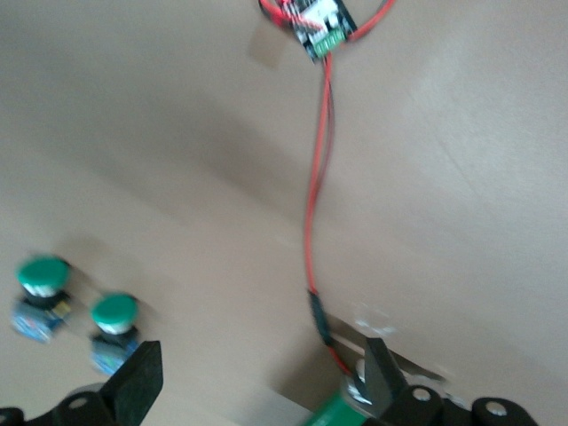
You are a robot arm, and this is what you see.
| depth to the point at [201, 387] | 37 centimeters |
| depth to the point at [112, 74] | 25 centimeters |
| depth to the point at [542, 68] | 22 centimeters |
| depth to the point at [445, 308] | 30 centimeters |
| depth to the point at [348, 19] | 22 centimeters |
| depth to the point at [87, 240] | 31 centimeters |
